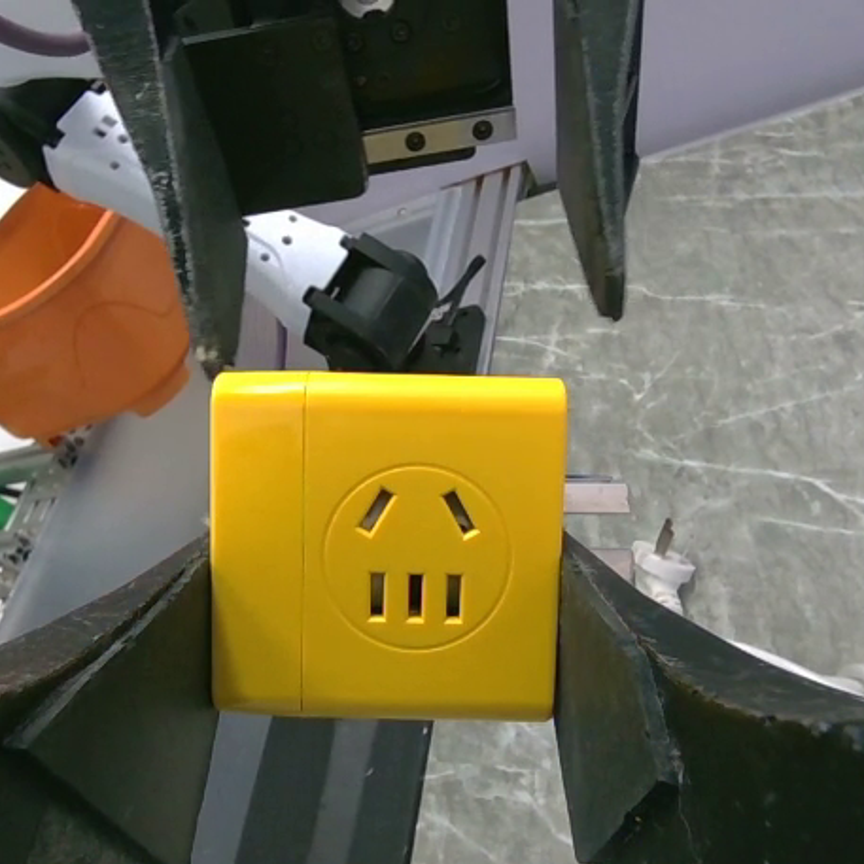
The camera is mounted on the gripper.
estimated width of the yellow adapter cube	5.7 centimeters
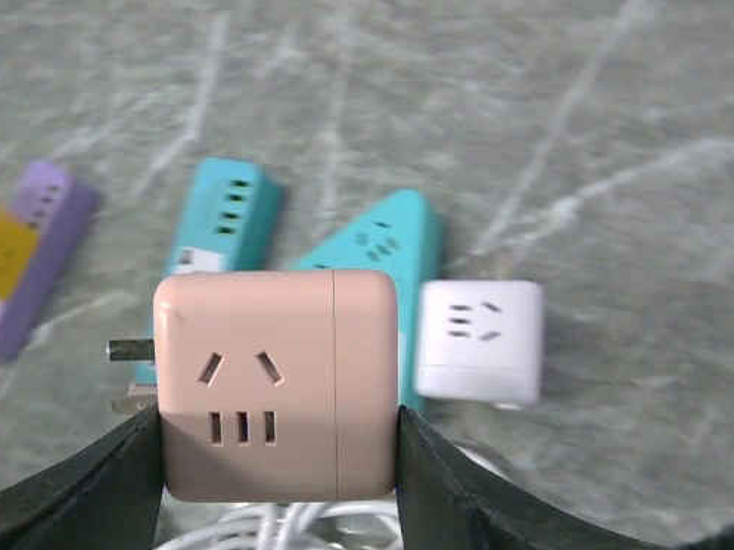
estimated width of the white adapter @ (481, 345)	5.7 centimeters
